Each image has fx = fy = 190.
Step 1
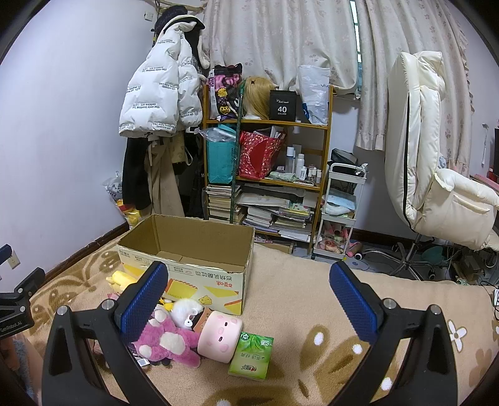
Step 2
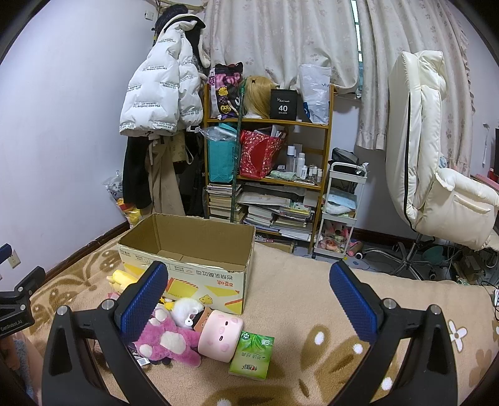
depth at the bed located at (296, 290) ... 371 millimetres
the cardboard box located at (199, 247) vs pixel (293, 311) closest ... Pixel (293, 311)
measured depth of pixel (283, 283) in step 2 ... 391 millimetres
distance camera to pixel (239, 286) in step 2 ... 279 millimetres
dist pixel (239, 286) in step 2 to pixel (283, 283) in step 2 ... 149 millimetres
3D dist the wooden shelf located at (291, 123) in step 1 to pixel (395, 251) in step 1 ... 1116 millimetres
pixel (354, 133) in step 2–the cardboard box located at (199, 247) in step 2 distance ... 1124 millimetres
